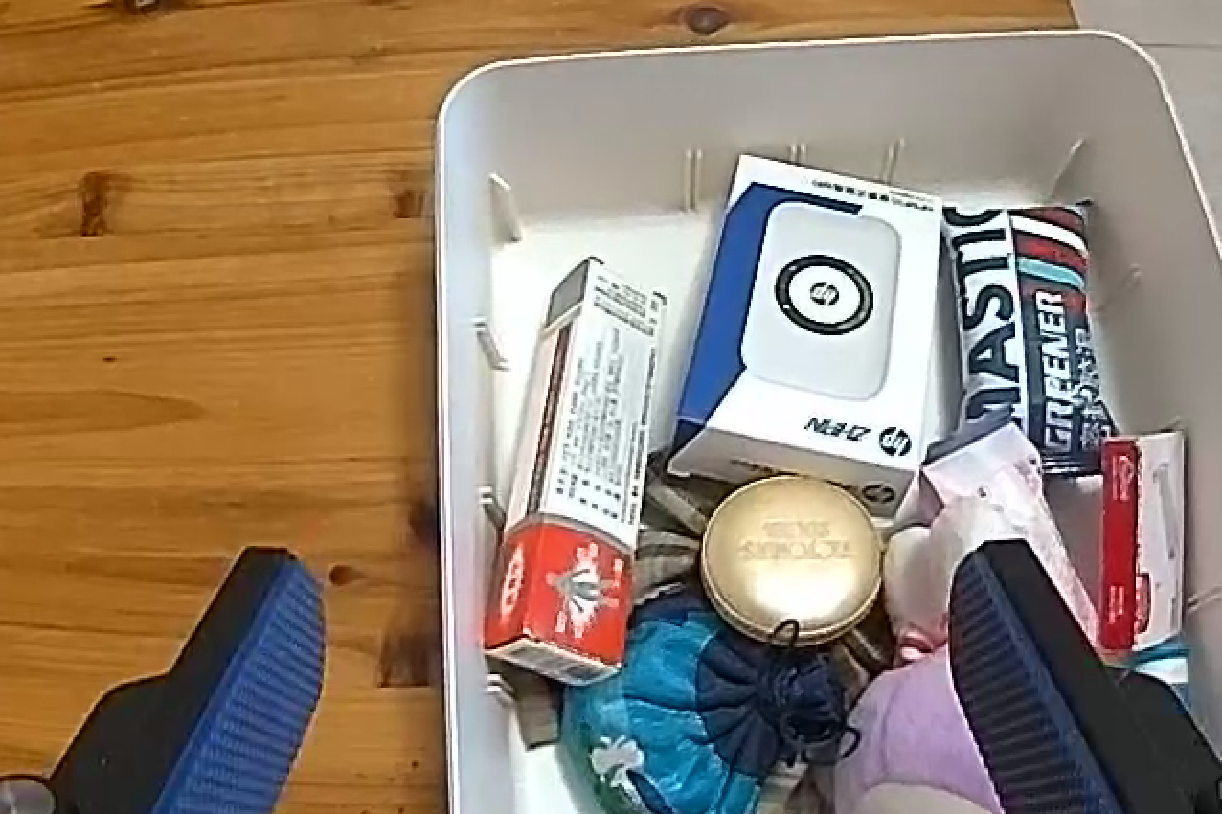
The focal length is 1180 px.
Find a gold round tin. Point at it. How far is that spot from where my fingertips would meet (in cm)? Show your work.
Where the fingertips would meet: at (655, 580), depth ~ 12.9 cm
Gold round tin: at (793, 560), depth ~ 32.6 cm
Ahead = object depth - fingertip depth = 32.6 - 12.9 = 19.7 cm
Right of the fingertips ~ 4.1 cm
Down from the fingertips ~ 5.0 cm
Distance = sqrt(ahead**2 + right**2 + down**2) = sqrt(19.7**2 + 4.1**2 + 5.0**2) = 20.7 cm
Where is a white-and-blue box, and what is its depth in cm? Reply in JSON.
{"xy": [818, 326], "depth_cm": 36.6}
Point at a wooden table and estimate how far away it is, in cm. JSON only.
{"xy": [52, 249], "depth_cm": 43.8}
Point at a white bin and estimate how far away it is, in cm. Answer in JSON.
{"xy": [799, 106], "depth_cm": 39.8}
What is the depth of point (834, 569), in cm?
32.5
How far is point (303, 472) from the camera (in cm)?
39.2
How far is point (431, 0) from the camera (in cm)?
49.5
